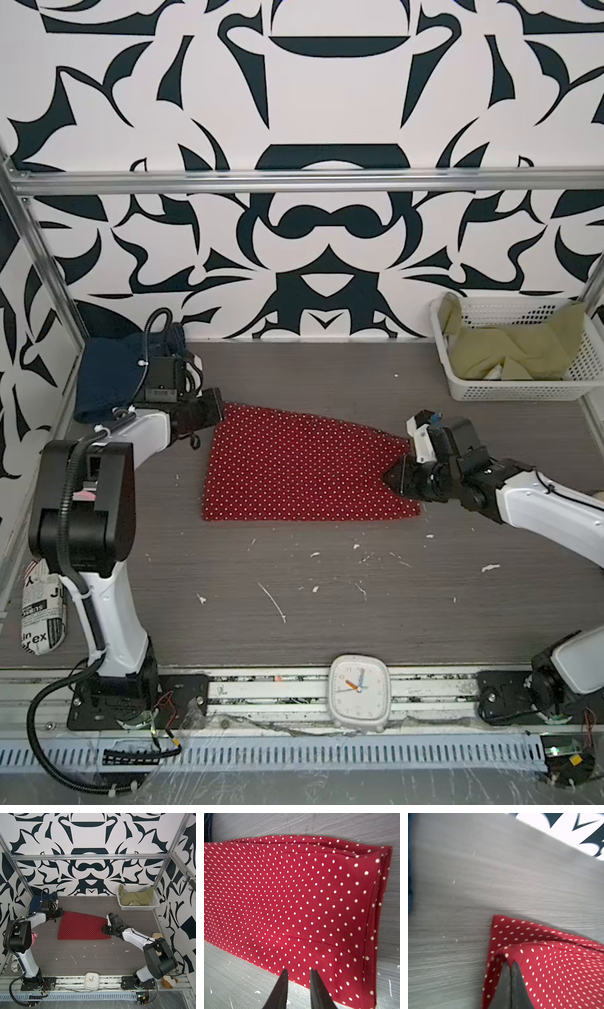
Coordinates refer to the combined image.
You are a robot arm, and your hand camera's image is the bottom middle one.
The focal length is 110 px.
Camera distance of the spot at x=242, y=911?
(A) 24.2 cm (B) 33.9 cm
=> (A)
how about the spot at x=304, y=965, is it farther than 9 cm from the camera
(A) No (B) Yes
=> (B)
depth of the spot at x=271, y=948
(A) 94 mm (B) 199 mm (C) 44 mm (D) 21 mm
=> (B)
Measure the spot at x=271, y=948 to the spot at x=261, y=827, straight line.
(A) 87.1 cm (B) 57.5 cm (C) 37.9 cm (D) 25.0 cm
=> (D)
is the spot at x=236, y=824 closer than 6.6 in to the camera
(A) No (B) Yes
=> (A)
